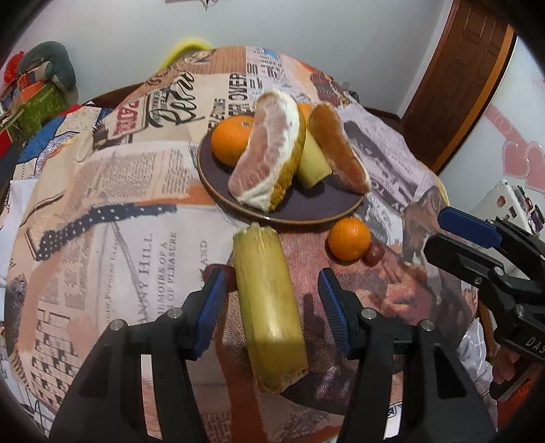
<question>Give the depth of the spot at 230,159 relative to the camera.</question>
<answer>7.8 in</answer>
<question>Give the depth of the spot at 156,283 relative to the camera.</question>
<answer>5.2 in</answer>
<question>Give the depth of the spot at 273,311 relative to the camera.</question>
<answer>4.4 in</answer>
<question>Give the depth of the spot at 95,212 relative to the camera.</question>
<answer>5.7 in</answer>
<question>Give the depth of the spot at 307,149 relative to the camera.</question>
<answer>7.6 in</answer>
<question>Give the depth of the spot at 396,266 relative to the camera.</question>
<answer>7.0 in</answer>
